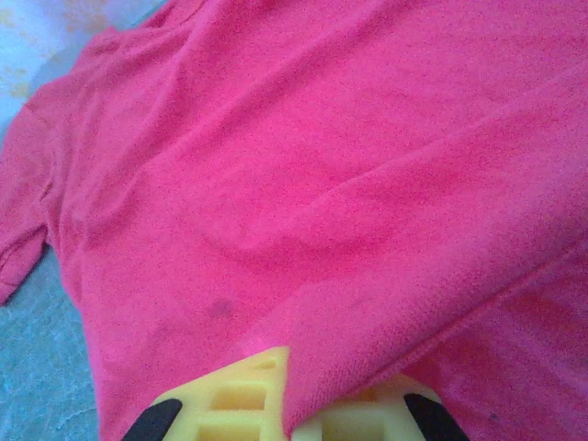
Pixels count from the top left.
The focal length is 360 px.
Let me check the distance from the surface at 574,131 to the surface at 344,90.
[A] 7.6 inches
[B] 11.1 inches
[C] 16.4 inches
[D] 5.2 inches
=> [D]
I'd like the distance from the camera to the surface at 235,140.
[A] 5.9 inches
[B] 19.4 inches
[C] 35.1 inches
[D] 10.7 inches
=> [D]
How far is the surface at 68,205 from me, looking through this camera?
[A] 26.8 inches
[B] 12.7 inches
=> [B]
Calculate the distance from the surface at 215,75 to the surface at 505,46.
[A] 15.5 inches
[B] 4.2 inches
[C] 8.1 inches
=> [C]
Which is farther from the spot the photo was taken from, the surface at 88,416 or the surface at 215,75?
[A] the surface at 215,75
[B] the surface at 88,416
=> [A]
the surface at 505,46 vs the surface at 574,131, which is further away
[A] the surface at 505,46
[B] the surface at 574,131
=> [A]
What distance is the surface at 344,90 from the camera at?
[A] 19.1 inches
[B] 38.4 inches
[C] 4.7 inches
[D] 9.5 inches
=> [D]
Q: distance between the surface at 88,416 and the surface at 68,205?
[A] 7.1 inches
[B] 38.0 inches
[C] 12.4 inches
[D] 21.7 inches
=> [A]
